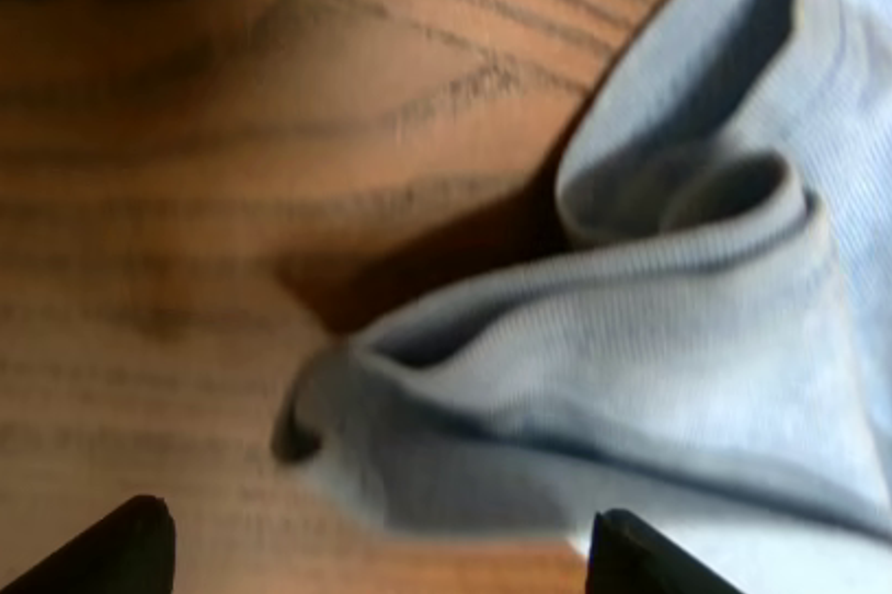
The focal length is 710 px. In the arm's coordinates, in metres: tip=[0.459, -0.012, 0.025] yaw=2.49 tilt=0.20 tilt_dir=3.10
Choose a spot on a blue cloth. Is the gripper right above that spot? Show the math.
Blue cloth: pixel (781, 373)
Going straight down, the gripper lands at: (358, 441)
Error right in the image ≈ 0.070 m
Error up in the image ≈ 0.011 m
Image right, in the arm's axes = (cos(yaw), sin(yaw)) = (cos(2.49), sin(2.49)) = (-0.795, 0.606)
Image up, in the arm's axes = (-sin(yaw), cos(yaw)) = (-0.606, -0.795)
Move = error right × image right + error up × image up = 0.070 × (-0.795, 0.606) + 0.011 × (-0.606, -0.795) = (-0.062, 0.034) m
New position = tip + move = (0.459, -0.012) + (-0.062, 0.034) = (0.397, 0.022) m
Distance to move = √((-0.062)² + 0.034²) = 0.071 m
Lined up (within 0.02 m)? 0.071 ≥ 0.02, so no
